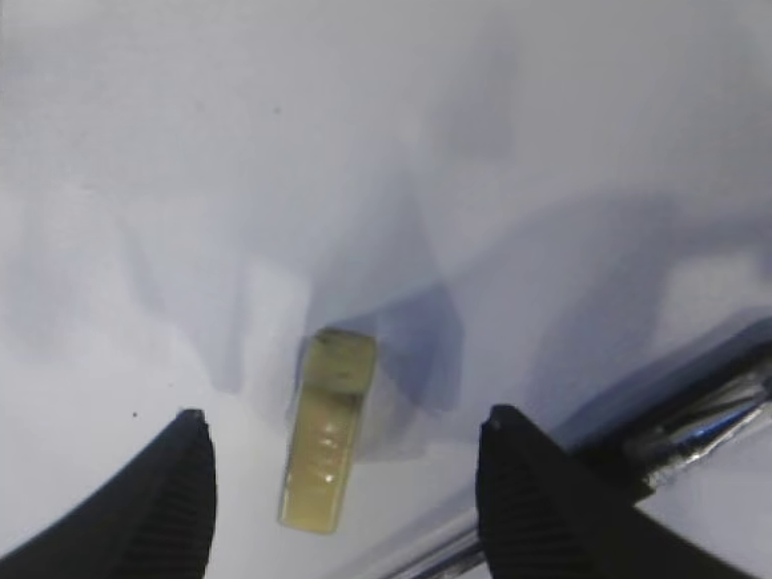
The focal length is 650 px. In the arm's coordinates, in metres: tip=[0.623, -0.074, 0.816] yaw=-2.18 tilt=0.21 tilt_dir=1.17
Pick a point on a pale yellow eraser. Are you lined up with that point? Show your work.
Pale yellow eraser: pixel (328, 449)
Where the gripper would land: (342, 426)
Gap right in the image ≈ -0.002 m
Gap up in the image ≈ 0.000 m
Image right, in the arm's axes = (cos(yaw), sin(yaw)) = (cos(-2.18), sin(-2.18)) = (-0.572, -0.820)
Image up, in the arm's axes = (-sin(yaw), cos(yaw)) = (0.820, -0.572)
Move = gap right × image right + gap up × image up = -0.002 × (-0.572, -0.820) + 0.000 × (0.820, -0.572) = (0.001, 0.002) m
New position = tip + move = (0.623, -0.074) + (0.001, 0.002) = (0.624, -0.072) m
Length of the move = √(0.001² + 0.002²) = 0.002 m
Lined up (within 0.02 m)? 0.002 < 0.02, so yes
